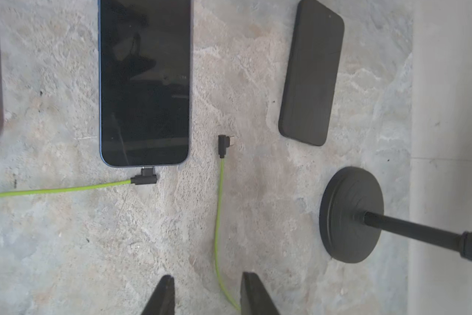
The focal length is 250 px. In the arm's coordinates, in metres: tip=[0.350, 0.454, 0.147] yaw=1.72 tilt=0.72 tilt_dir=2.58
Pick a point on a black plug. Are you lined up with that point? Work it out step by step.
Black plug: pixel (146, 178)
Where the gripper would land, going straight down: (137, 217)
Error right in the picture ≈ 0.004 m
Error up in the picture ≈ 0.030 m
Picture right, in the arm's axes = (cos(yaw), sin(yaw)) = (cos(1.72), sin(1.72)) = (-0.149, 0.989)
Picture up, in the arm's axes = (-sin(yaw), cos(yaw)) = (-0.989, -0.149)
Move = error right × picture right + error up × picture up = 0.004 × (-0.149, 0.989) + 0.030 × (-0.989, -0.149) = (-0.030, -0.001) m
Goal = tip + move = (0.350, 0.454) + (-0.030, -0.001) = (0.320, 0.453) m
Distance to move = √((-0.030)² + (-0.001)²) = 0.030 m
Lined up (within 0.02 m)? 0.030 ≥ 0.02, so no
